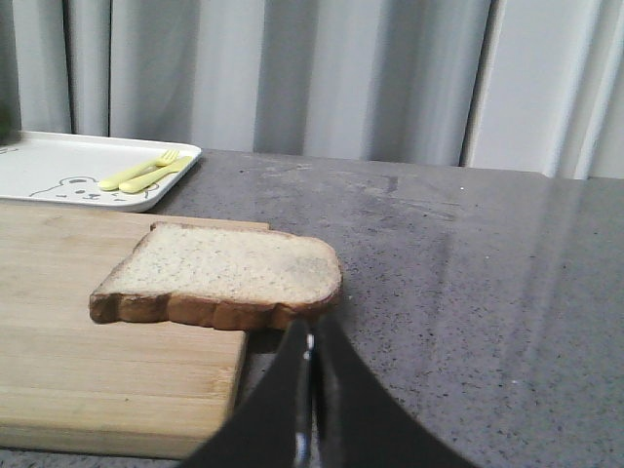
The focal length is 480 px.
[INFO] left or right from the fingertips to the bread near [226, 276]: left
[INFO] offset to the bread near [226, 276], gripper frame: left by 54 mm, down by 62 mm, forward by 164 mm
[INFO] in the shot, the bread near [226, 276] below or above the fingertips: above
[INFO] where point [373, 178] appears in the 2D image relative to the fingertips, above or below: above
